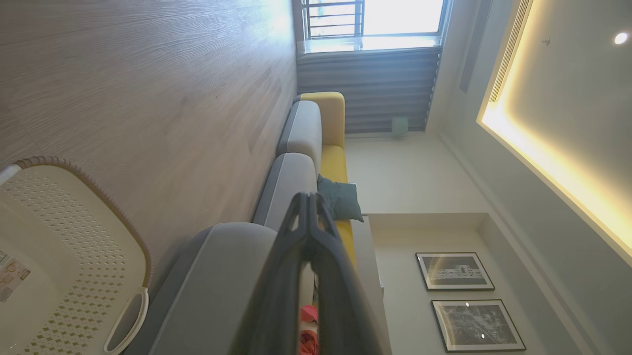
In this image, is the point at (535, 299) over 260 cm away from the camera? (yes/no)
No.
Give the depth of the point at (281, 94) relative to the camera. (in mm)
It's roughly 2210 mm from the lens.
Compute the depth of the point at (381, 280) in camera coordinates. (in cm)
About 202.9 cm.
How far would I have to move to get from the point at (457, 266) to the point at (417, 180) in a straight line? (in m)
It's about 0.991 m.
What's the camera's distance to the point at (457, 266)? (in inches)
Its depth is about 80.6 in.
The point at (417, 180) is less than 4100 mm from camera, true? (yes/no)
Yes.
